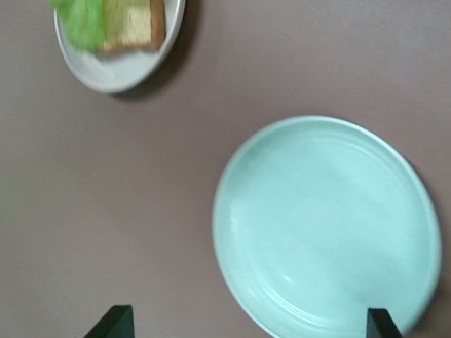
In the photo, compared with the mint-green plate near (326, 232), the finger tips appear lower.
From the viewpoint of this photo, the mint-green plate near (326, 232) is 342 mm away.
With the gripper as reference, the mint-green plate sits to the right.
